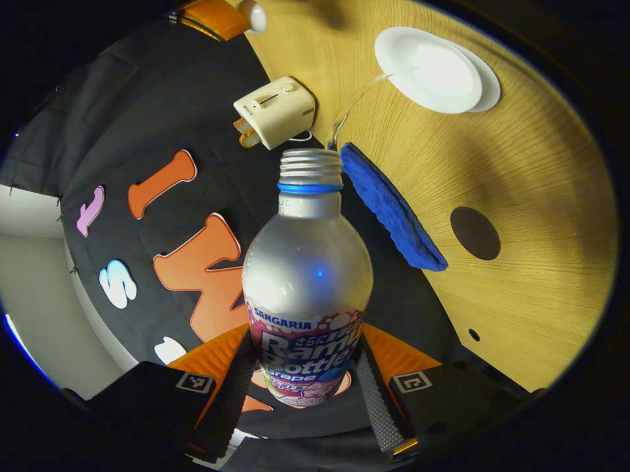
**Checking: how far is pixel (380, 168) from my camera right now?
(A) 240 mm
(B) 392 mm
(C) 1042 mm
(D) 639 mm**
(B)

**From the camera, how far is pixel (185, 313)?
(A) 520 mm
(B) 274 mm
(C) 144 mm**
(A)

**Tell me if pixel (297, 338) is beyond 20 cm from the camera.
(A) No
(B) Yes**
(A)

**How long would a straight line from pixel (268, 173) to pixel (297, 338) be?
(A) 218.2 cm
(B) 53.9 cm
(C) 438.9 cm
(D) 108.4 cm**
(B)

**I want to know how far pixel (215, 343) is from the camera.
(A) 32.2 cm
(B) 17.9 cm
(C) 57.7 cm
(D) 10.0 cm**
(D)

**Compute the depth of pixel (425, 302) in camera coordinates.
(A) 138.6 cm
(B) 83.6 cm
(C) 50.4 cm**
(C)

